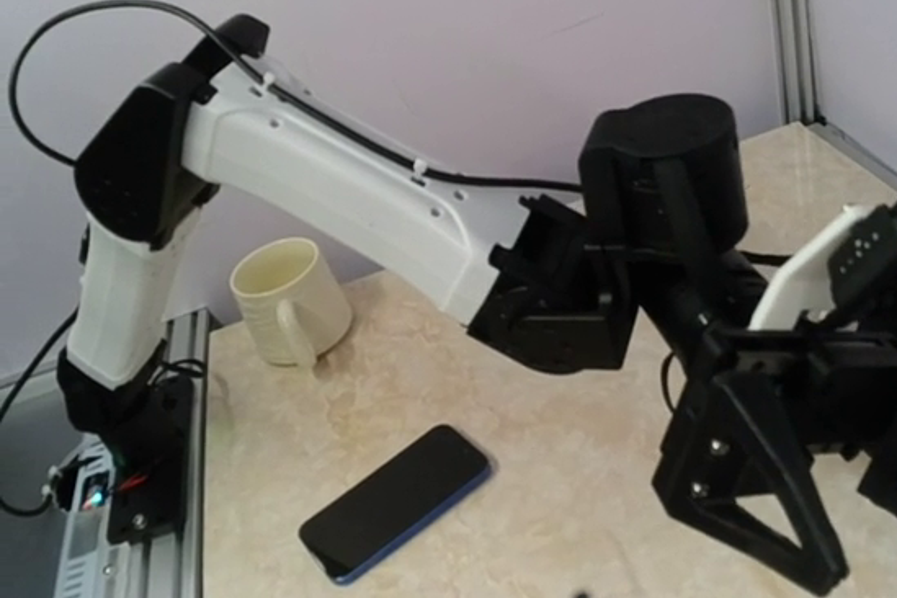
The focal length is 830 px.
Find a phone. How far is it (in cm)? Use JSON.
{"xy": [401, 499], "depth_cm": 60.1}
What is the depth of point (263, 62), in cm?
43.4
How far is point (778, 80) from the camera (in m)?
0.97
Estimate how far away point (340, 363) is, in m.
0.77
